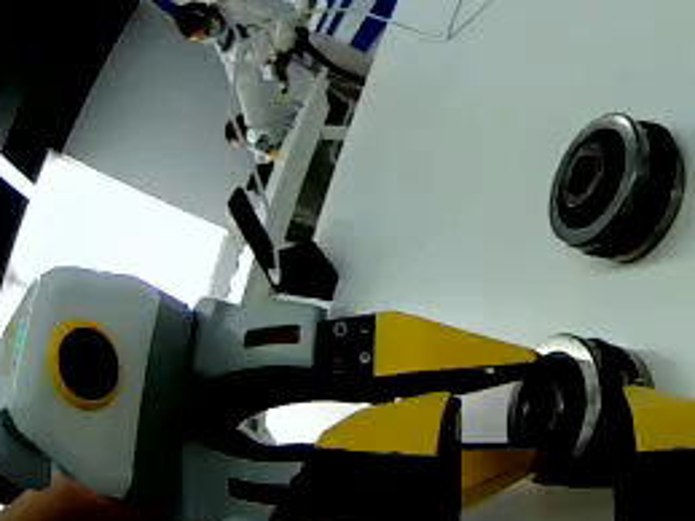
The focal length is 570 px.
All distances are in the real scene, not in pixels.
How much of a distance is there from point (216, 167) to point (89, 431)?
14.410 ft

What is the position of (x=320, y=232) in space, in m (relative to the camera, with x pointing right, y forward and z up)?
(-0.033, 0.703, 0.033)

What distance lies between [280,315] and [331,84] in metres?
2.151

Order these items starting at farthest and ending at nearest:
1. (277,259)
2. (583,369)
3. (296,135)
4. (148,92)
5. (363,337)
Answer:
(148,92) > (296,135) > (277,259) > (363,337) > (583,369)

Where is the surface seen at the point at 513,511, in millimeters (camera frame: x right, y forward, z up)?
(46, 167, -83)

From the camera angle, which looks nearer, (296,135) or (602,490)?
(602,490)

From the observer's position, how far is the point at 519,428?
0.468 feet

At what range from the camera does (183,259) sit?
14.204 feet

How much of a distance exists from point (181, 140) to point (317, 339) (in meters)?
4.464

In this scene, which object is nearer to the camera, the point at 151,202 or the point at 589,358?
the point at 589,358

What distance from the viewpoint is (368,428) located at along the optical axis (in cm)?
9.7

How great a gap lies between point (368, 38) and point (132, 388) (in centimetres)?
375.1

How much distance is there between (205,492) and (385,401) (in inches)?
2.76

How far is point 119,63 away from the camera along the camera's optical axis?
168.49 inches

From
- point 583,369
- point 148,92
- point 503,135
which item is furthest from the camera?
point 148,92

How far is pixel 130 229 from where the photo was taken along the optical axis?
4.258 m

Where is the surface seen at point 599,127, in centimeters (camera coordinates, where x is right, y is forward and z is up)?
(7.2, 14.8, 3.7)

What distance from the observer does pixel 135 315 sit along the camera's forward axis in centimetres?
17.4

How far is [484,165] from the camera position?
10.71 inches

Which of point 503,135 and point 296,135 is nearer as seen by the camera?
point 503,135

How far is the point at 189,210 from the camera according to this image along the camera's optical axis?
4356 millimetres

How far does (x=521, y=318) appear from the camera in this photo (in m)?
0.197

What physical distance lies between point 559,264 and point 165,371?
0.136 meters
